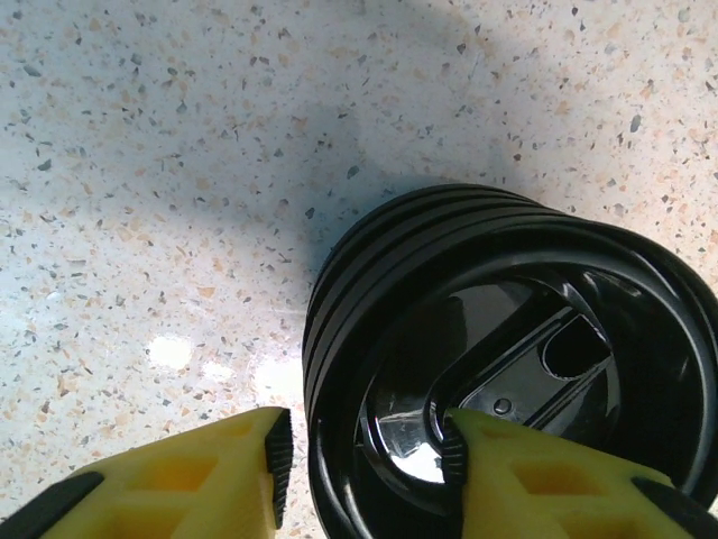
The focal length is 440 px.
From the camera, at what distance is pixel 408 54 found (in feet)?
0.428

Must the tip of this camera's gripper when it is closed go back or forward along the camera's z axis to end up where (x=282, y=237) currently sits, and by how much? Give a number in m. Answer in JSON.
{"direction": "forward", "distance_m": 0.048}

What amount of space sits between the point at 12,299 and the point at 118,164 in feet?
0.185

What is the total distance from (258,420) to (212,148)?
86 mm

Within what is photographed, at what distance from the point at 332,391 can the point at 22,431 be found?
0.137m

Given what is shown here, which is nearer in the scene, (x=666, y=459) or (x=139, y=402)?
(x=666, y=459)

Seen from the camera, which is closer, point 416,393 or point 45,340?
point 416,393

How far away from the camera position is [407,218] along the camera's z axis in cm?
10.8

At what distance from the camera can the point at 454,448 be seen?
0.268 ft

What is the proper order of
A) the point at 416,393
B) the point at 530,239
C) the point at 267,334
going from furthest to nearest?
1. the point at 267,334
2. the point at 416,393
3. the point at 530,239

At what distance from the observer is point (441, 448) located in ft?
0.334

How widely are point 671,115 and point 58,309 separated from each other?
8.32 inches

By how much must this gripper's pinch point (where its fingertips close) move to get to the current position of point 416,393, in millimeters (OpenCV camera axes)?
(12, -6, 5)

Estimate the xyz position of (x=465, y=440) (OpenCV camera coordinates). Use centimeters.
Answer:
(1.8, 3.0, 7.5)

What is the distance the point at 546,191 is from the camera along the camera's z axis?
146 millimetres

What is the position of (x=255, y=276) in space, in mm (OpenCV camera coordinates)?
(-34, 3, 144)

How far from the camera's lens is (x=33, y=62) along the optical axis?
12.1 cm

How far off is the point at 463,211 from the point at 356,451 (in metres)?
0.055

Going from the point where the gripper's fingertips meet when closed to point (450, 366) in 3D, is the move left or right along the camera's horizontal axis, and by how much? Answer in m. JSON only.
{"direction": "right", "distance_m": 0.019}

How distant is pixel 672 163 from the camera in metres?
0.148

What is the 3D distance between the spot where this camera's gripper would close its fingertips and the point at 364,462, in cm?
0.7

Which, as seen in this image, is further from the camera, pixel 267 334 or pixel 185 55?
pixel 267 334

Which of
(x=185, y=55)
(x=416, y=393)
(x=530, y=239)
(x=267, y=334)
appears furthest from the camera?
(x=267, y=334)

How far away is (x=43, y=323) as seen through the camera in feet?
0.462

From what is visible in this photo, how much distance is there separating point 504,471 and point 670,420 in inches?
2.12

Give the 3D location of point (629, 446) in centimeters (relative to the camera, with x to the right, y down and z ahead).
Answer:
(6.3, 4.1, 10.1)

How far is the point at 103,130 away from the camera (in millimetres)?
128
